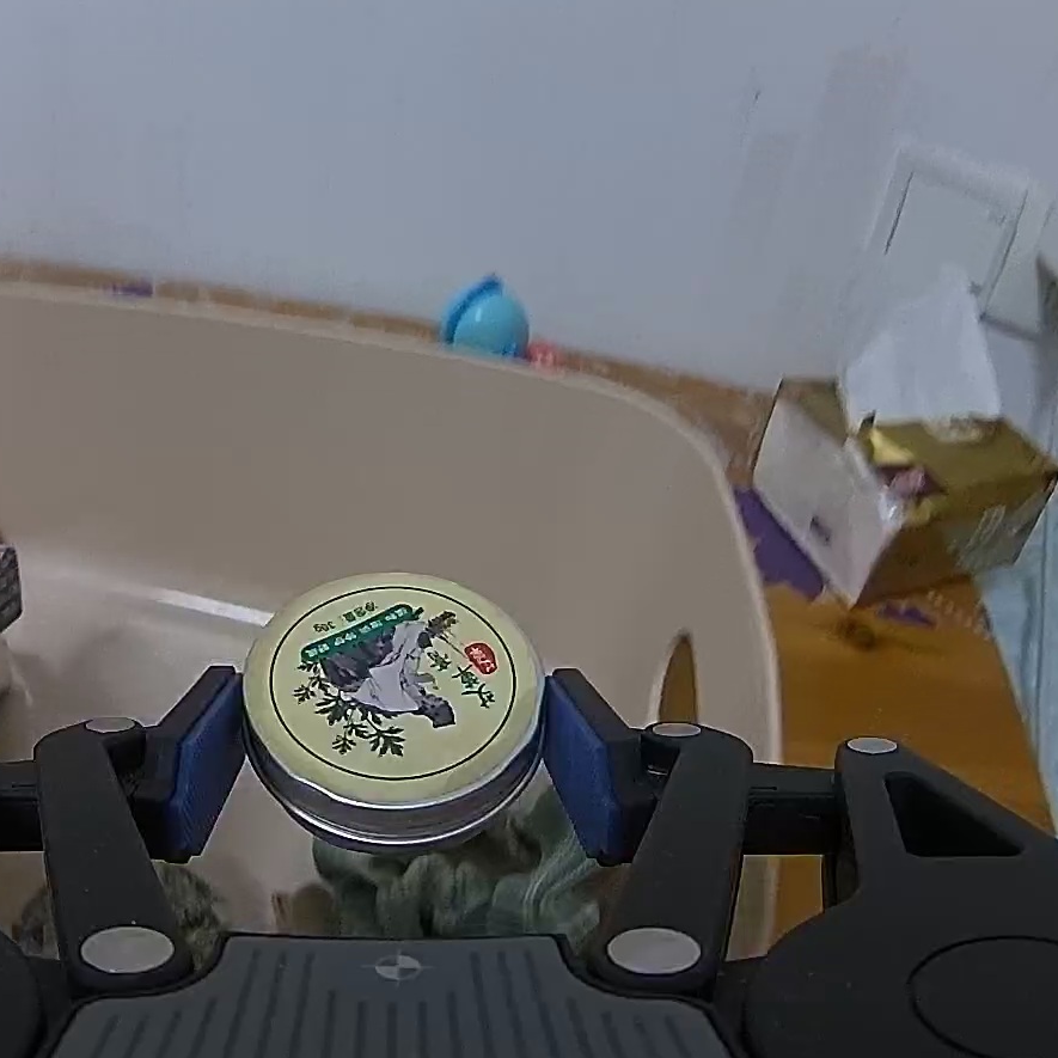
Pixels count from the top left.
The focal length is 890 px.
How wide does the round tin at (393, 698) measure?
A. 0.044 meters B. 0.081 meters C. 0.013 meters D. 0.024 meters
A
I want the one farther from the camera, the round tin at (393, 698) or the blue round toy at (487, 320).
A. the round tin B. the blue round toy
B
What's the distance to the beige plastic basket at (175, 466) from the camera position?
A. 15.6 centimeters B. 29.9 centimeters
B
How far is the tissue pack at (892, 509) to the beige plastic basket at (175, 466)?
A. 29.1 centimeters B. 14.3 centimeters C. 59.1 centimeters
A
